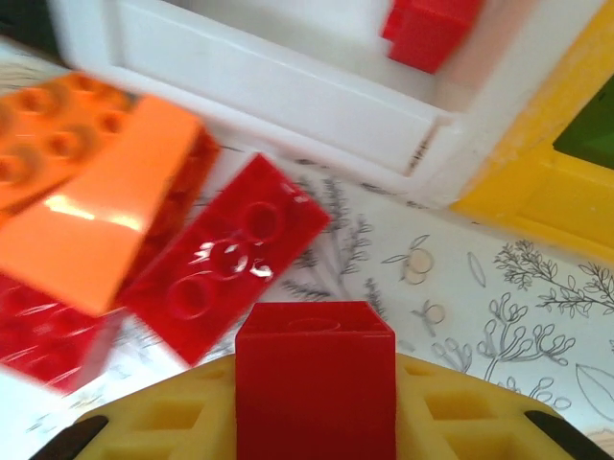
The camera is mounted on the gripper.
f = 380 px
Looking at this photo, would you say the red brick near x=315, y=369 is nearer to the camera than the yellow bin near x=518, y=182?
yes

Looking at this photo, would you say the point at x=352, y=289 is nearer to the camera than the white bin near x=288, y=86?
no

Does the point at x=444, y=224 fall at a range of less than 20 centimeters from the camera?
yes

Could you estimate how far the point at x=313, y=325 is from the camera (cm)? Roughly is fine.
7 centimeters

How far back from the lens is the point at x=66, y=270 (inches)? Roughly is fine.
4 inches

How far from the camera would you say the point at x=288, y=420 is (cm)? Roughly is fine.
7 centimeters

